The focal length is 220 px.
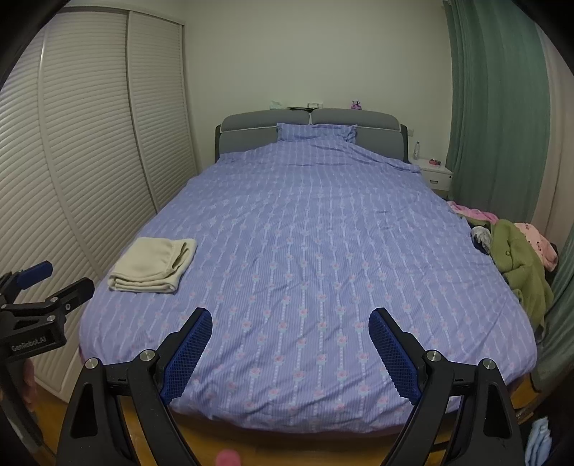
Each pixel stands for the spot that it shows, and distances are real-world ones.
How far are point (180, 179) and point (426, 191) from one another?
88.47 inches

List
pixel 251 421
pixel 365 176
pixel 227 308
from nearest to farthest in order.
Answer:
pixel 251 421
pixel 227 308
pixel 365 176

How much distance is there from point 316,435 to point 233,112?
2578 millimetres

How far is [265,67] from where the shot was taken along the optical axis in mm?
1680

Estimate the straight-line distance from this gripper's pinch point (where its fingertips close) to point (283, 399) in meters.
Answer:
0.402

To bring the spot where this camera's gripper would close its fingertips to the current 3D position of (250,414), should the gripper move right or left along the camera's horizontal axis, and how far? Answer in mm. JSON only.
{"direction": "left", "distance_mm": 91}

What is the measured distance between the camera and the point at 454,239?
762 mm

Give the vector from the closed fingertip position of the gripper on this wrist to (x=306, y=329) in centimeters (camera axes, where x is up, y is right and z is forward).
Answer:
(-17.0, 4.1, 40.1)

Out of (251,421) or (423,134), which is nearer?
(251,421)

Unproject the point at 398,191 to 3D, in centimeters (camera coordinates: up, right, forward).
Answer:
(31.3, 61.7, 113.0)

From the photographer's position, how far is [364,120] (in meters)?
1.711

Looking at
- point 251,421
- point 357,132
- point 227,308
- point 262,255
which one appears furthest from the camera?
point 357,132

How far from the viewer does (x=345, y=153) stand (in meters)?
1.532

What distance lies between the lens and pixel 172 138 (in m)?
1.817

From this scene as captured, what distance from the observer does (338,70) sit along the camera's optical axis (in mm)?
1629

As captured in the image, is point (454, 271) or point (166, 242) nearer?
point (454, 271)

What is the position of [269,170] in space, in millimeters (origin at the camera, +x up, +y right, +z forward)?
(514, -140, 1426)

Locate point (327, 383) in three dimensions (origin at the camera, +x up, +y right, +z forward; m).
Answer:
(-0.301, 0.082, 0.420)

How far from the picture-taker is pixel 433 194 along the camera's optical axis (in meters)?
1.152

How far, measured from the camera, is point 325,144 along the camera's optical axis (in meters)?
1.573

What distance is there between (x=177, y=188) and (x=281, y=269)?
74.56 inches

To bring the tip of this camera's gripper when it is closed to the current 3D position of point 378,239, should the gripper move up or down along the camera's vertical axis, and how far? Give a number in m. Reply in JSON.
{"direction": "up", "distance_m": 0.063}

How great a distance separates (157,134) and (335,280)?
1.986 meters

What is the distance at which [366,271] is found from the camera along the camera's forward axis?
667mm

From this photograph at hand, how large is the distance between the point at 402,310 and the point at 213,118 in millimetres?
2470

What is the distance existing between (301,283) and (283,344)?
20.2 cm
